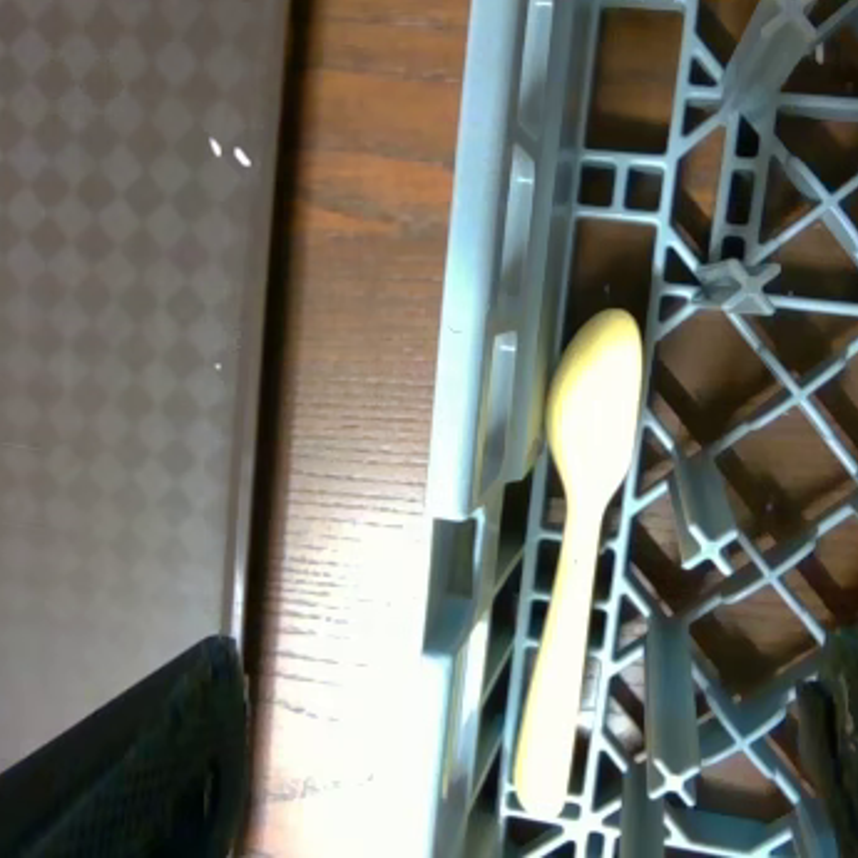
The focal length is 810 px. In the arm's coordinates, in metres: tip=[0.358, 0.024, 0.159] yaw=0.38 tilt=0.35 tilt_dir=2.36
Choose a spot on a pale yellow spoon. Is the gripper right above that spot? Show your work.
Pale yellow spoon: at (598, 386)
Where the gripper would land: (584, 483)
Gap right in the image ≈ 0.003 m
Gap up in the image ≈ 0.027 m
Image right, in the arm's axes = (cos(yaw), sin(yaw)) = (cos(0.38), sin(0.38)) = (0.929, 0.371)
Image up, in the arm's axes = (-sin(yaw), cos(yaw)) = (-0.371, 0.929)
Move = gap right * image right + gap up * image up = 0.003 * (0.929, 0.371) + 0.027 * (-0.371, 0.929) = (-0.007, 0.026) m
Target = tip + move = (0.358, 0.024) + (-0.007, 0.026) = (0.351, 0.050) m
Distance to move = sqrt((-0.007)^2 + 0.026^2) = 0.027 m
Lined up (within 0.02 m)? 0.027 >= 0.02, so no
